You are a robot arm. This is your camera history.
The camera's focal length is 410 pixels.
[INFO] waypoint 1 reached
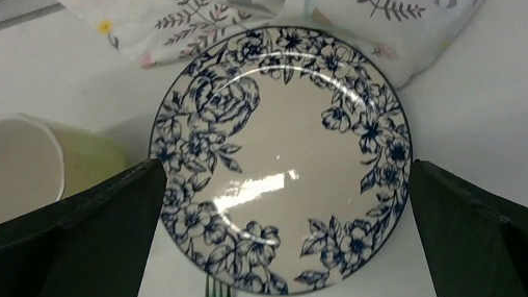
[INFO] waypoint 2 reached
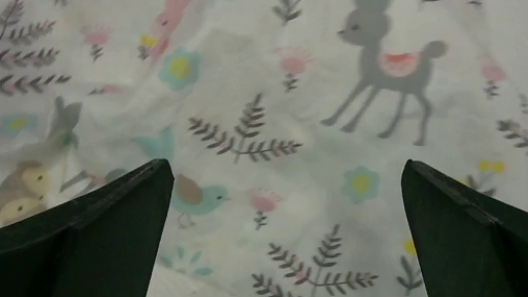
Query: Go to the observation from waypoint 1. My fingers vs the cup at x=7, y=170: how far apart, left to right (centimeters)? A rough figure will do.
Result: left: 19 cm
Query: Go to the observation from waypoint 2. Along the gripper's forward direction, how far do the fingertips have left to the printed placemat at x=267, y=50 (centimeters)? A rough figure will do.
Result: 16 cm
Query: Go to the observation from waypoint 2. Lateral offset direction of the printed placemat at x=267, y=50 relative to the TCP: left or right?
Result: left
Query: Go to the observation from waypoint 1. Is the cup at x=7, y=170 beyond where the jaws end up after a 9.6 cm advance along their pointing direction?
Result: no
